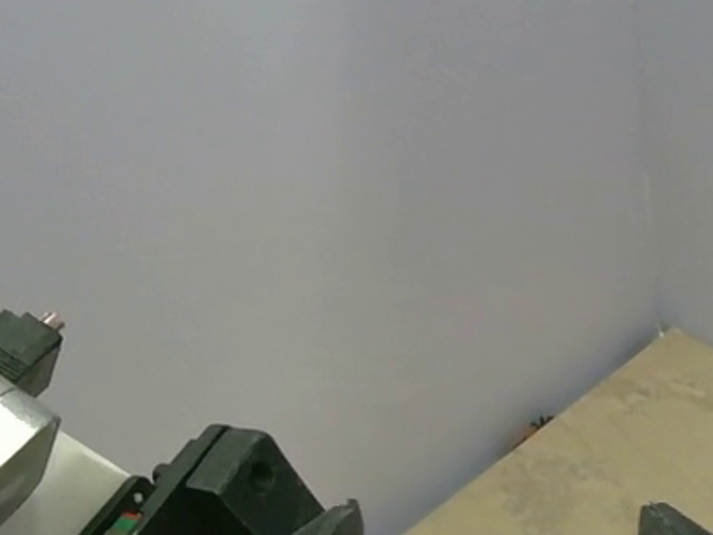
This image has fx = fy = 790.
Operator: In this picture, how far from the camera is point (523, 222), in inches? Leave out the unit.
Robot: 30.6
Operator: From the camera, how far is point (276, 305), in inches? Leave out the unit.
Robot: 26.8
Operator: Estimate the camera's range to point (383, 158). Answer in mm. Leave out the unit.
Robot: 686
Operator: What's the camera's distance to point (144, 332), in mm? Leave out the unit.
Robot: 637
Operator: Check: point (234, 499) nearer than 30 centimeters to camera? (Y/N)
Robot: Y.
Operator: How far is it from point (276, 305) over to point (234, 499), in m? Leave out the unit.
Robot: 0.489
